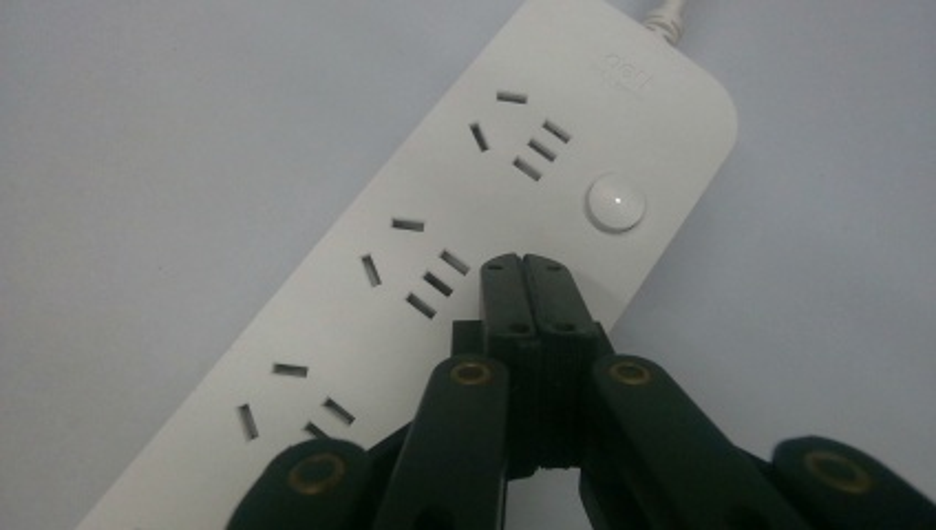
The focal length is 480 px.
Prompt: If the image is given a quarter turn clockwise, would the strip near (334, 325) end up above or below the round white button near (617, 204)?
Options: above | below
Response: above

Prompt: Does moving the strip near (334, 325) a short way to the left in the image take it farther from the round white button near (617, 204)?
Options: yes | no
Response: yes

